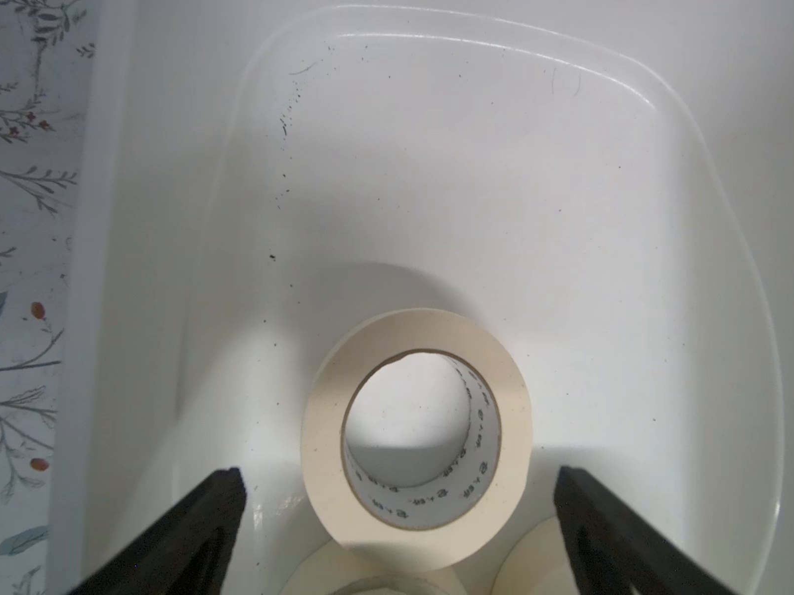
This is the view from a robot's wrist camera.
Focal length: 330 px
Forward distance along the approach axis, fingertips to the roll at column 416, row 330?
A. 79mm B. 163mm
A
What's the left-right separation from the fingertips to the roll at column 416, row 330?
Right by 11mm.
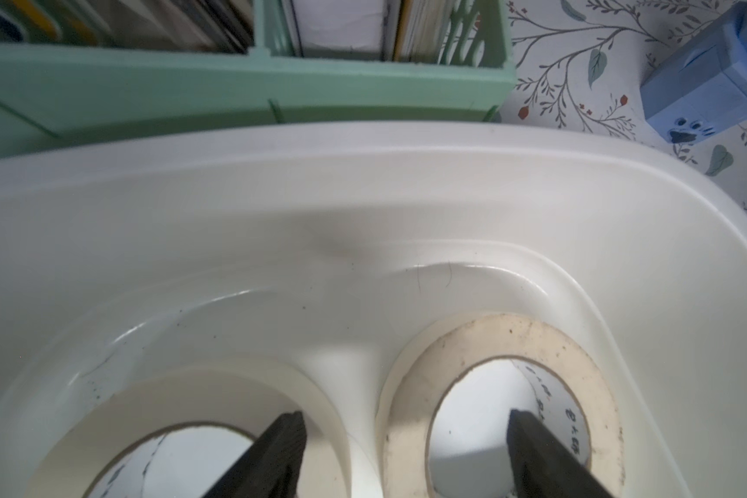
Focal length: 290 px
Forward distance along the approach axis, fingertips to the blue toy at column 731, row 76?
A. 57mm B. 138mm C. 36mm D. 88mm
B
What's the left-right separation from the fingertips to the blue toy at column 731, row 76?
A. left by 194mm B. right by 194mm
B
